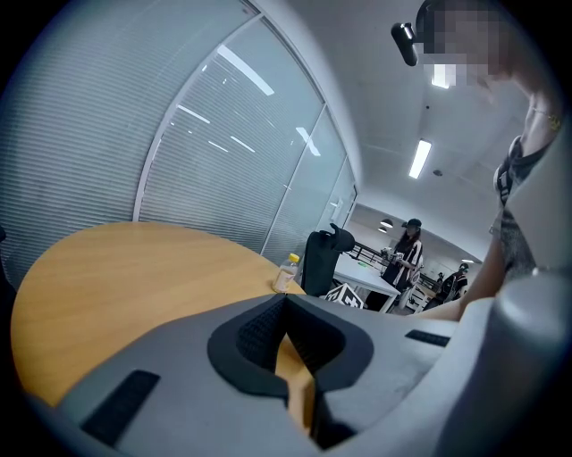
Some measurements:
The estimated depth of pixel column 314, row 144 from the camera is 1.392m.
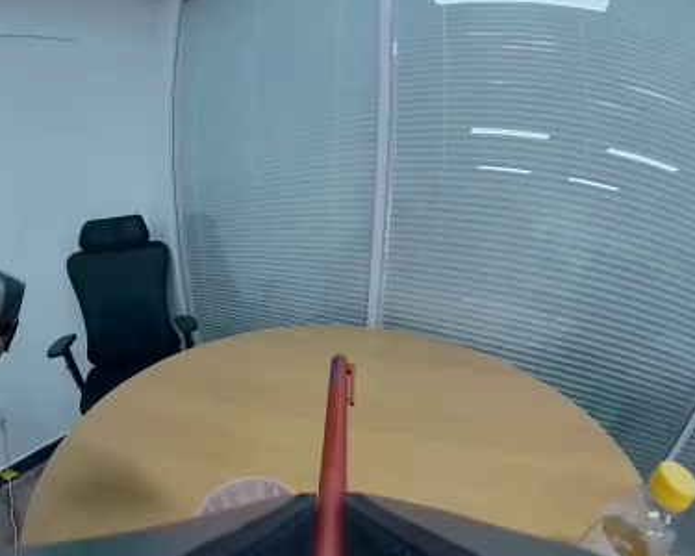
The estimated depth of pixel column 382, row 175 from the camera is 0.878m.
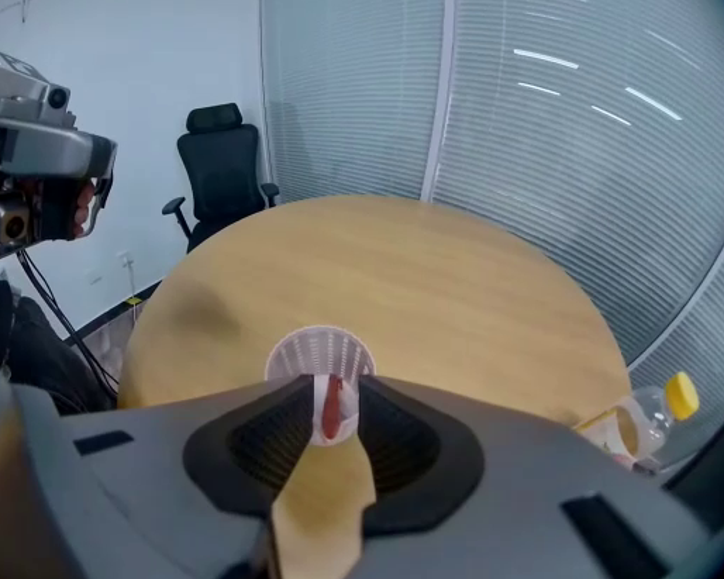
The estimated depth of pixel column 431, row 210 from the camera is 0.697m.
